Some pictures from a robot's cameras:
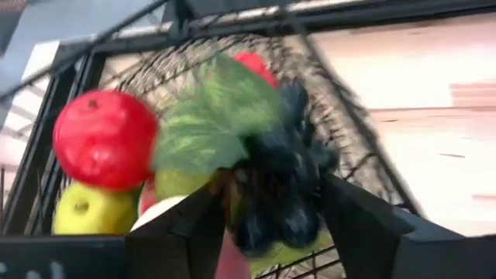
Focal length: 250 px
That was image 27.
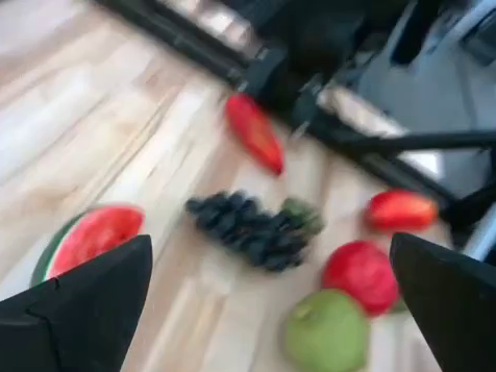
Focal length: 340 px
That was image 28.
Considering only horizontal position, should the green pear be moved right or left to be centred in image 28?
Left

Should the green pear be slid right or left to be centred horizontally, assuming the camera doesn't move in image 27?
Right

